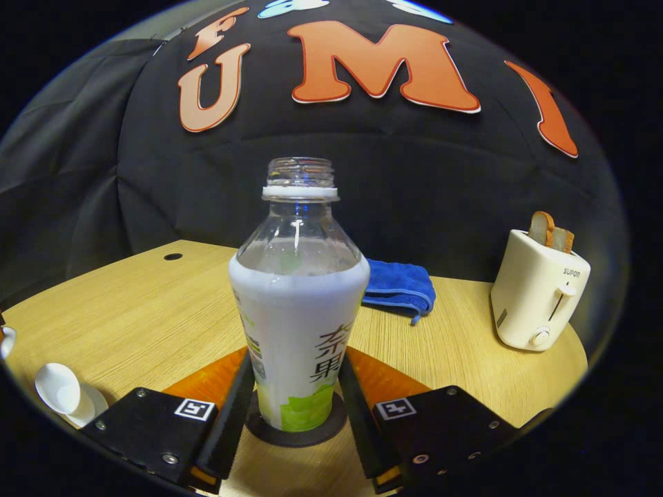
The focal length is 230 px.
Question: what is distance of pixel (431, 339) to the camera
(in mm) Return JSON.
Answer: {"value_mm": 253}

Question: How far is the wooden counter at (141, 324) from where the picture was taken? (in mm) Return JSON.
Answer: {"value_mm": 220}

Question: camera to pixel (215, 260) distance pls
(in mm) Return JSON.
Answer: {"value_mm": 484}

